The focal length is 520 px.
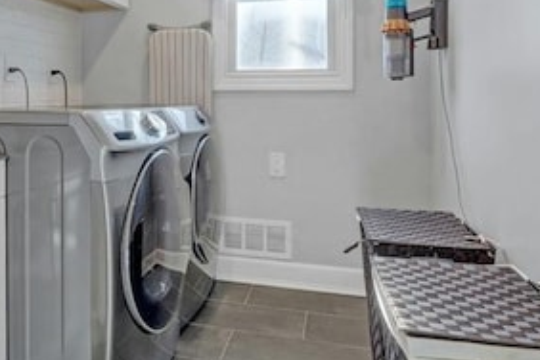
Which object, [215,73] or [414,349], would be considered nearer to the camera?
[414,349]

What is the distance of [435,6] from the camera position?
2.38 m

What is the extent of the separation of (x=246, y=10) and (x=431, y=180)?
1.37 m

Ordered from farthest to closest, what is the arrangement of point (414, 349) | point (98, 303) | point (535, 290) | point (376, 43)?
point (376, 43) → point (98, 303) → point (535, 290) → point (414, 349)

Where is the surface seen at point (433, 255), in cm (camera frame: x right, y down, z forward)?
(43, 19, 161)

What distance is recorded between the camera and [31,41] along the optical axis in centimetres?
255

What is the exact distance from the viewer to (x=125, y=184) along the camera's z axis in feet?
5.36

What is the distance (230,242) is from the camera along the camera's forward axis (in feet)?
10.4

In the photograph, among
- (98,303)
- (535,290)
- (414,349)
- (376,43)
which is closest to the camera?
(414,349)

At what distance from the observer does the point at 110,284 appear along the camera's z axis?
5.17 ft

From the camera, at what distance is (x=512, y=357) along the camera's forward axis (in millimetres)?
984

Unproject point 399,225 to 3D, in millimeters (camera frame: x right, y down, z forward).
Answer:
(400, 133, 1873)

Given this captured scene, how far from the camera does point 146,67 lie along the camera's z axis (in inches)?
122

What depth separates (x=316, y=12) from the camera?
9.78ft

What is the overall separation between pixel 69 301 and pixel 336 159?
183cm

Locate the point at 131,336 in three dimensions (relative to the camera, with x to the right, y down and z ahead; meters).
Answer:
(-0.46, 0.50, 1.74)

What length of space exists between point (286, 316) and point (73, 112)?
166 centimetres

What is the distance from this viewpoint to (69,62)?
2979mm

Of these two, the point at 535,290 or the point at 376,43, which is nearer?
the point at 535,290

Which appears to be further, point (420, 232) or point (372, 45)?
point (372, 45)

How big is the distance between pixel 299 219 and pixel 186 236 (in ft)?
3.11

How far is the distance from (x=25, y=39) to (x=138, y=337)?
1668 mm

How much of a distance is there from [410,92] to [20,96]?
6.78 feet
